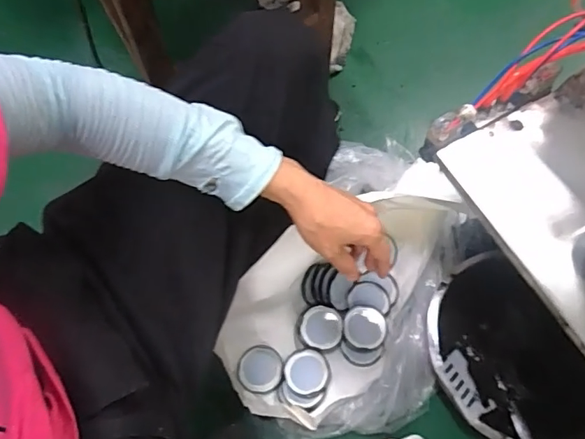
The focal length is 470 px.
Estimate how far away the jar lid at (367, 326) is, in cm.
71.1
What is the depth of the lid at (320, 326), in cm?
71.2
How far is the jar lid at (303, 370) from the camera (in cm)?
67.9
